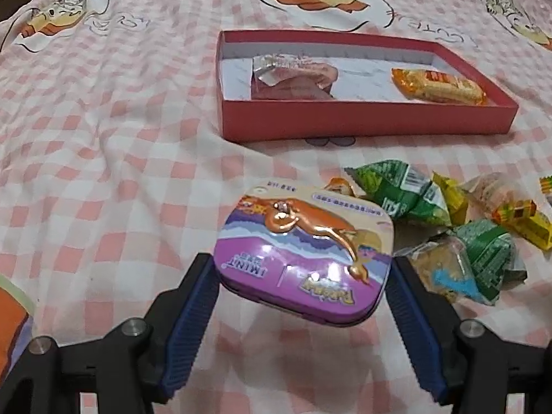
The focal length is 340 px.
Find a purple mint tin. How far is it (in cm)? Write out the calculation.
Pixel: (305, 253)
Edges: (220, 229), (388, 274)
Span in pixels = sqrt((388 - 220)**2 + (274 - 229)**2) = 174 px
True span ~ 5.9 cm
Depth = focal length * true span / span in pixels = 340 * 5.9 / 174 = 11.5 cm
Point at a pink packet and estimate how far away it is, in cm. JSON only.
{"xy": [293, 72], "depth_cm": 26.2}
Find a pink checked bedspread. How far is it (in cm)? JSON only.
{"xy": [93, 155], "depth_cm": 22.8}
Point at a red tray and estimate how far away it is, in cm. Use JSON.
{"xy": [369, 124], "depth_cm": 25.8}
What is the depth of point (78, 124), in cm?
25.2
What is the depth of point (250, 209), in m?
0.121
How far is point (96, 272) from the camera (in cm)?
14.0
